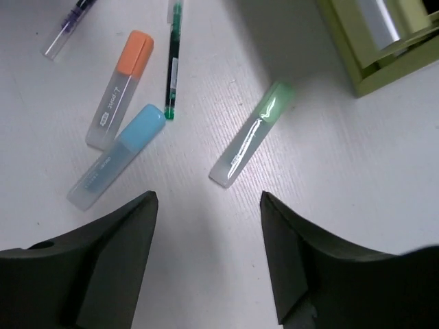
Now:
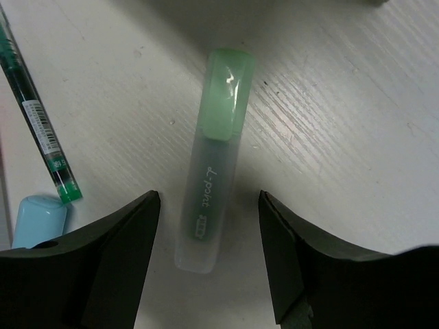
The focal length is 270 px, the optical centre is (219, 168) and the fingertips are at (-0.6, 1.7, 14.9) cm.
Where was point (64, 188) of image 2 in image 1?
[169, 109]
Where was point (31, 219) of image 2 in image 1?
[149, 116]
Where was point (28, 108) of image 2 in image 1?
[174, 62]
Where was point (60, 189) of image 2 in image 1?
[166, 109]
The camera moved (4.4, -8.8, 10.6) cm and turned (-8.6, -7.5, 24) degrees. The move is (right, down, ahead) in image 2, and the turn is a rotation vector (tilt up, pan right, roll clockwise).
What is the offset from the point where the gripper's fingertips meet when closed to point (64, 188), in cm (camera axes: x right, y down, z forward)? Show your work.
Same point in image 1: (169, 109)
Lens distortion: small
Corrected for the turn = (169, 109) rotated by (8.6, 7.5, -24) degrees = (174, 87)
Disparity in x = 174 - 64 = 110 px
Pixels from centre = 174 - 219 = -45 px
Depth = (focal length · move right - pixels from centre · move ahead) / disparity = (270 · 4.4 - (-45) · 10.6) / 110 = (1188 - (-477)) / 110 = 1665 / 110 = 15.1 cm
Right of the camera ≈ -8.8 cm
Down from the camera ≈ 1.1 cm
Offset = (right, down, depth) - fingertips = (-8.8, 1.1, 15.1) - (-0.6, 1.7, 14.9) = (-8.2, -0.6, 0.2) cm
Between the fingers? no
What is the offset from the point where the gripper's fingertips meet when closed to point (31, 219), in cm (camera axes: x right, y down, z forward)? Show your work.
Same point in image 1: (149, 116)
Lens distortion: small
Corrected for the turn = (149, 116) rotated by (8.6, 7.5, -24) degrees = (160, 102)
Disparity in x = 160 - 31 = 129 px
Pixels from centre = 160 - 219 = -59 px
Depth = (focal length · move right - pixels from centre · move ahead) / disparity = (270 · 4.4 - (-59) · 10.6) / 129 = (1188 - (-625.4)) / 129 = 1813.4 / 129 = 14.1 cm
Right of the camera ≈ -10.0 cm
Down from the camera ≈ 2.7 cm
Offset = (right, down, depth) - fingertips = (-10.0, 2.7, 14.1) - (-0.6, 1.7, 14.9) = (-9.4, 1.0, -0.8) cm
Between the fingers? no
